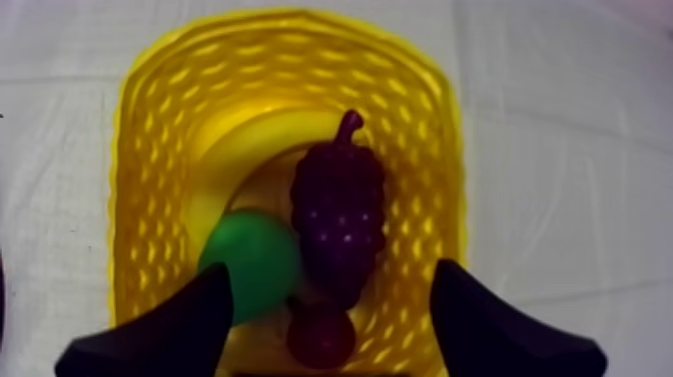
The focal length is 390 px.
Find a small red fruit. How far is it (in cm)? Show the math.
Location: (320, 340)
Opposite edges: (287, 332), (356, 340)
Size in the image = sqrt((356 - 287)^2 + (340 - 332)^2) = 69 px
Physical size ≈ 4.5 cm
Depth = focal length * physical size / size in the image = 390 * 4.5 / 69 = 25.4 cm
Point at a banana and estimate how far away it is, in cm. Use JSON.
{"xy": [264, 144], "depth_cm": 24.6}
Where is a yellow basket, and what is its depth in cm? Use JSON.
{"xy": [151, 150], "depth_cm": 19.7}
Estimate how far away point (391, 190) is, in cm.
25.9
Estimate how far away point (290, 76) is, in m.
0.246
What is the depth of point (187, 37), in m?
0.174
